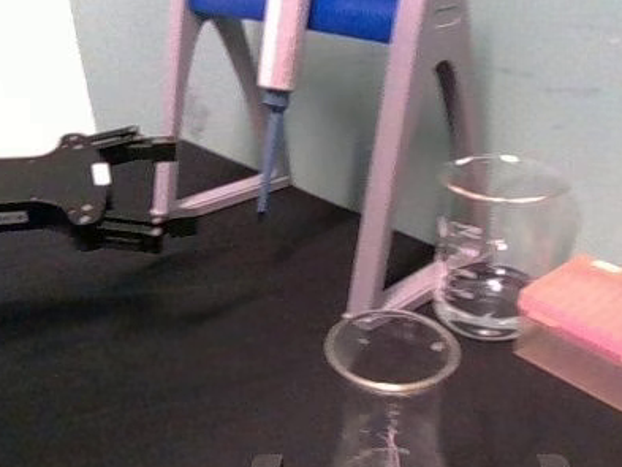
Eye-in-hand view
**Less than 70 cm from the camera: is that where the spot at pixel (72, 168) is?
A: Yes
B: No**
A

**Which is closer to the camera if you compare the spot at pixel (548, 260) and the spot at pixel (233, 285)?
A: the spot at pixel (233, 285)
B: the spot at pixel (548, 260)**
B

**Work out how far the spot at pixel (548, 260) is from the spot at pixel (18, 163).
A: 17.6 cm
B: 36.4 cm
C: 8.5 cm**
B

**Range to the spot at pixel (45, 27)?
A: 53.4 cm
B: 106.5 cm**
B

**What's the camera's distance to the spot at pixel (130, 81)?
A: 61.0 cm
B: 99.5 cm**
B

**Work out how far the spot at pixel (523, 59) is from the camera's viewpoint.
A: 47.1 cm
B: 100.6 cm
C: 22.0 cm**
A

